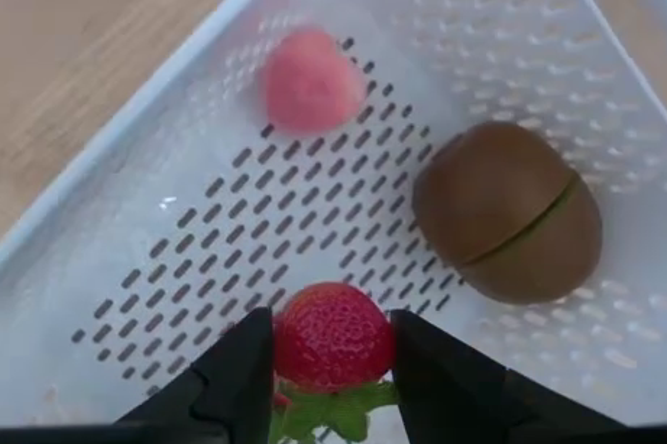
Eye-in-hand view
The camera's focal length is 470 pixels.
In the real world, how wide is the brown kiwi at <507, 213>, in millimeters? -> About 65 mm across.
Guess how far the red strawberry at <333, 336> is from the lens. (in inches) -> 3.9 in, roughly.
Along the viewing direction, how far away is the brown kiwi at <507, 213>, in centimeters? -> 14.7 cm from the camera.
